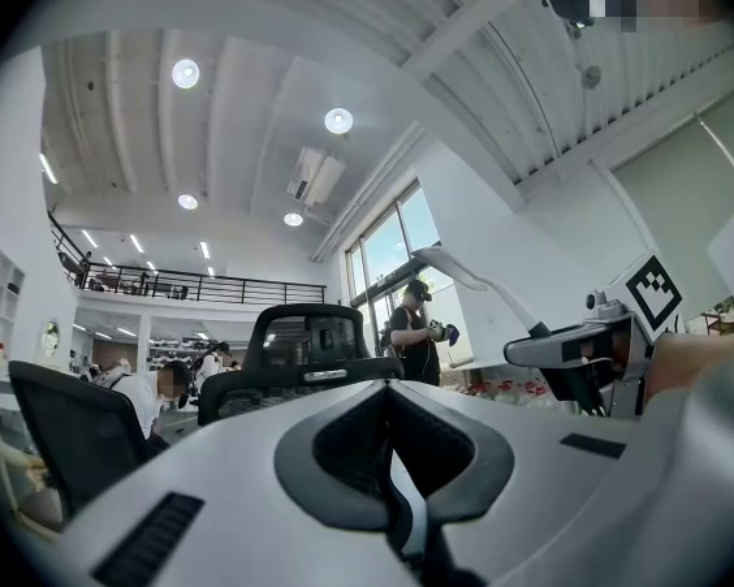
### please estimate depth for the black office chair at pixel (306, 341)
I need it in m.
Approx. 0.42 metres

